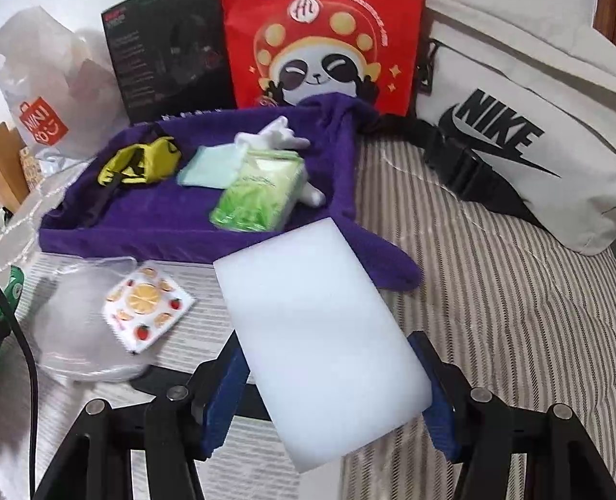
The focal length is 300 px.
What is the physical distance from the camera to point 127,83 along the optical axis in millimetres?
346

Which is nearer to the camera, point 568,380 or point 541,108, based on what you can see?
point 568,380

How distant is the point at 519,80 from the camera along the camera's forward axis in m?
0.181

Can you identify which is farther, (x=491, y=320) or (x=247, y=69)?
(x=247, y=69)

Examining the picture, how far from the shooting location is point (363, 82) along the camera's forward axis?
0.988 ft

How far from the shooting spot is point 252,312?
97 millimetres

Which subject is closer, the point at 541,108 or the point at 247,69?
the point at 541,108

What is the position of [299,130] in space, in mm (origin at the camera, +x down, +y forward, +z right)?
(-136, 320, -11)

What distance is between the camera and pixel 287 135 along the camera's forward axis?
26.8 cm

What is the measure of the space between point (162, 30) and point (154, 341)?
384 mm

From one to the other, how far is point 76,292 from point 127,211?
10.6 centimetres

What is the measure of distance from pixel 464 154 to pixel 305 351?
0.241 m

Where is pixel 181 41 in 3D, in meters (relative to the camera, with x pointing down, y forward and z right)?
(-0.277, 0.297, -0.174)

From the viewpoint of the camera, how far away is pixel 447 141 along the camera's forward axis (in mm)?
254

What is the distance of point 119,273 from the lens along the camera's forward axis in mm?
209

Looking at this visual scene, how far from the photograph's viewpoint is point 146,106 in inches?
14.91

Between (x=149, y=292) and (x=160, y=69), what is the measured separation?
332 millimetres

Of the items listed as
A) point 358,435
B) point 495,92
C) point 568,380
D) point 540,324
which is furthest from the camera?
point 495,92

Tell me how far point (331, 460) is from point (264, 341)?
44 millimetres

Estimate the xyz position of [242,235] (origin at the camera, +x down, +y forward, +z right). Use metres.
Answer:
(-0.010, 0.190, -0.043)

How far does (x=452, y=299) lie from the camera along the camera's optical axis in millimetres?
186

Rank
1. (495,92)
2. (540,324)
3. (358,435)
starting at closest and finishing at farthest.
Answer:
1. (358,435)
2. (540,324)
3. (495,92)

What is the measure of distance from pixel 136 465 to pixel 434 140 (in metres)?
0.369
